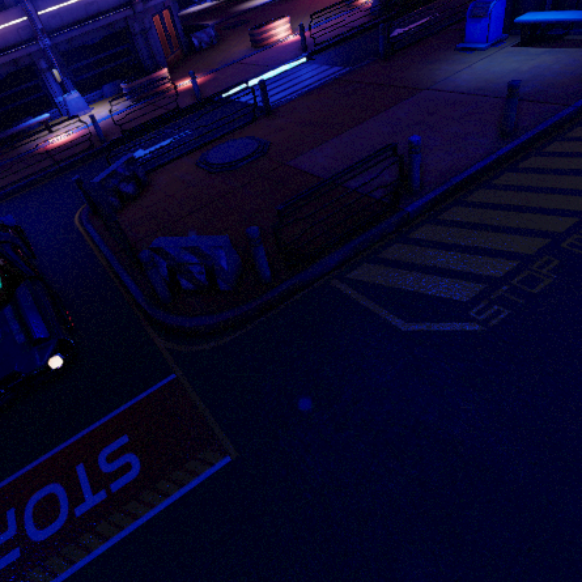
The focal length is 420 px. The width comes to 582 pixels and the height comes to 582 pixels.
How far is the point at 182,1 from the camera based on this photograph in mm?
53286

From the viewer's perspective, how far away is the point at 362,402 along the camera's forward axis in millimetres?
5451

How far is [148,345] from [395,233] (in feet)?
16.1

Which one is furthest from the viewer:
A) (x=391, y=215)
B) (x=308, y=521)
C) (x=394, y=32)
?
(x=394, y=32)

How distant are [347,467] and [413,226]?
4.86 m

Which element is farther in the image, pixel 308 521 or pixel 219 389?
pixel 219 389

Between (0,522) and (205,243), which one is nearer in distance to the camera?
(0,522)

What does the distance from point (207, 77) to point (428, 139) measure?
44.7 ft

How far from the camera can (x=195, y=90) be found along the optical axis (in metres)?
17.0

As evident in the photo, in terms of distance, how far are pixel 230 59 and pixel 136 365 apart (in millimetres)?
19882

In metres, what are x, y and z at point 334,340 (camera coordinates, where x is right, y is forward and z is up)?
(0.60, 6.32, -0.75)

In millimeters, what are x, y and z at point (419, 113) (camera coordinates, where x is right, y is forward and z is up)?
(3218, 11525, 4571)

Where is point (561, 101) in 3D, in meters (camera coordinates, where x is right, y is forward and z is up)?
(5.94, 10.36, 4.20)

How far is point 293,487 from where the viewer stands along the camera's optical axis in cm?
474

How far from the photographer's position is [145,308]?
24.3 ft

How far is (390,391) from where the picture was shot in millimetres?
5509

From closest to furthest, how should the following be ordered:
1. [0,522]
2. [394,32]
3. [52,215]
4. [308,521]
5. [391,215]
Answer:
[308,521] → [0,522] → [391,215] → [52,215] → [394,32]

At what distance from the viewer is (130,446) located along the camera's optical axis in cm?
545

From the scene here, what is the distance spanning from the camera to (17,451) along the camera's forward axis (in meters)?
5.66

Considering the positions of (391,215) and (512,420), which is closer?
(512,420)

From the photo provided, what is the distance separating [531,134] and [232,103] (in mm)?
10861

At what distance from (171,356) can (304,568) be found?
3684 millimetres

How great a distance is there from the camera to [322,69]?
1721 cm
